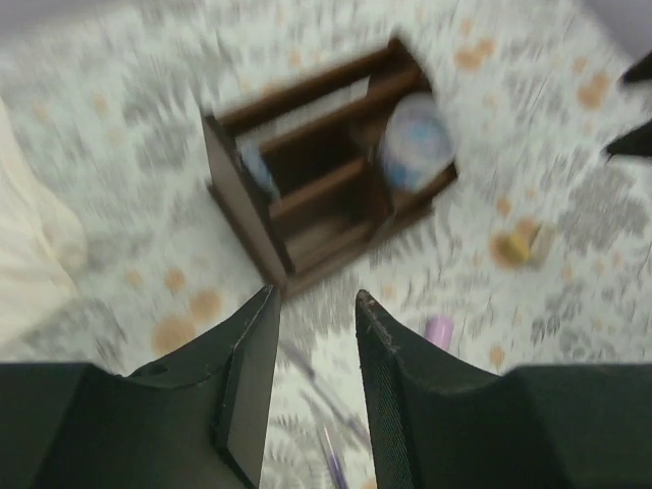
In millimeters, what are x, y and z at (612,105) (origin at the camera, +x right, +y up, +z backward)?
(411, 199, -550)

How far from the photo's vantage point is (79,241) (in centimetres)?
34.8

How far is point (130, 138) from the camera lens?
415mm

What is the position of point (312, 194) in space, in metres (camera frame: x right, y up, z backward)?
(-0.005, 0.043, -0.315)

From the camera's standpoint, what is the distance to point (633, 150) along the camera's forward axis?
294 millimetres

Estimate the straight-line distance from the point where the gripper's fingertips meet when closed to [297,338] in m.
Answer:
0.25

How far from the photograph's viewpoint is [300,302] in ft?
1.30

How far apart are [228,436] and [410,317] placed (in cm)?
35.5

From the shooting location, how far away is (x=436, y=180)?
36.1 centimetres

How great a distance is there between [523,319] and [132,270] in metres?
0.41

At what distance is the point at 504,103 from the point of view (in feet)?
1.70

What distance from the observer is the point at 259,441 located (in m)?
0.11

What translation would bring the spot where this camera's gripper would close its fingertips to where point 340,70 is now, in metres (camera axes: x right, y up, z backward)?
(0.020, 0.163, -0.176)

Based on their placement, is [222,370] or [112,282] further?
[112,282]

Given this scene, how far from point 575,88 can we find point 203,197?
0.52 metres

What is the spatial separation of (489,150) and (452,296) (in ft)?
0.65

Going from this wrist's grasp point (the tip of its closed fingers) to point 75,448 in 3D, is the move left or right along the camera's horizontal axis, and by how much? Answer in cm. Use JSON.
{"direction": "left", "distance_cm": 2.0}

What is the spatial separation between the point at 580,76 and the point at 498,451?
678 millimetres

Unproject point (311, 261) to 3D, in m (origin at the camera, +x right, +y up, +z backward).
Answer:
(-0.006, -0.011, -0.351)

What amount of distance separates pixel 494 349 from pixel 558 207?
203 mm

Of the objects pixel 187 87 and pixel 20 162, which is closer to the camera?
pixel 20 162

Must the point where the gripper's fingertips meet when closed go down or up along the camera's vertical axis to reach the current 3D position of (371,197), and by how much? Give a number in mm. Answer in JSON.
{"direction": "up", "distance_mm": 63}

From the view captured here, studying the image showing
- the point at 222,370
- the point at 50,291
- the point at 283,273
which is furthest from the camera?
the point at 50,291

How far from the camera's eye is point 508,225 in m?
0.46

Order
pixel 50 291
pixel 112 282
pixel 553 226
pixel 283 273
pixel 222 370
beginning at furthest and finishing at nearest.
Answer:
pixel 553 226 > pixel 112 282 > pixel 50 291 > pixel 283 273 > pixel 222 370

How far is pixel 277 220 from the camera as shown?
0.30 meters

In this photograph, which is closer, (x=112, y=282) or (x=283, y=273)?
(x=283, y=273)
